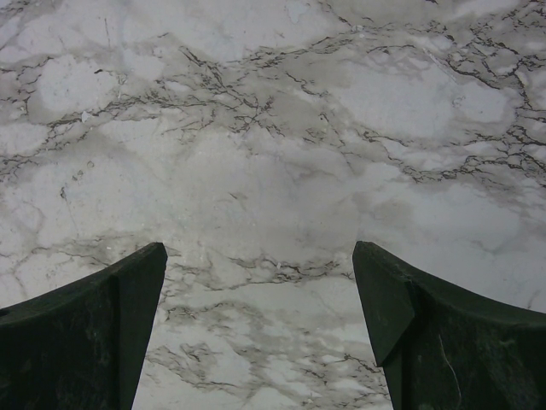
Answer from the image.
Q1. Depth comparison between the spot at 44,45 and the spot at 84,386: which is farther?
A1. the spot at 44,45

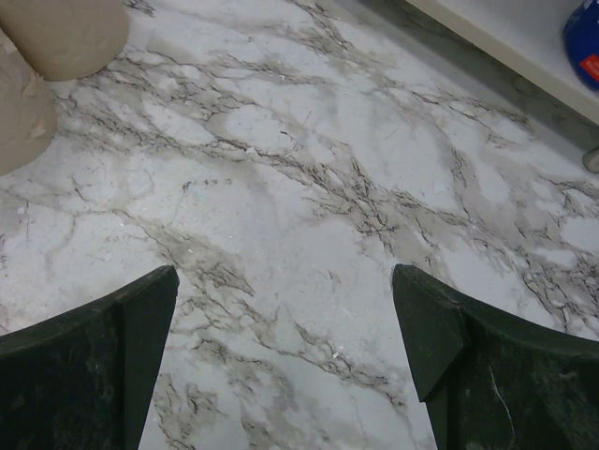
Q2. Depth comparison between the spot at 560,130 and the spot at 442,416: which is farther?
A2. the spot at 560,130

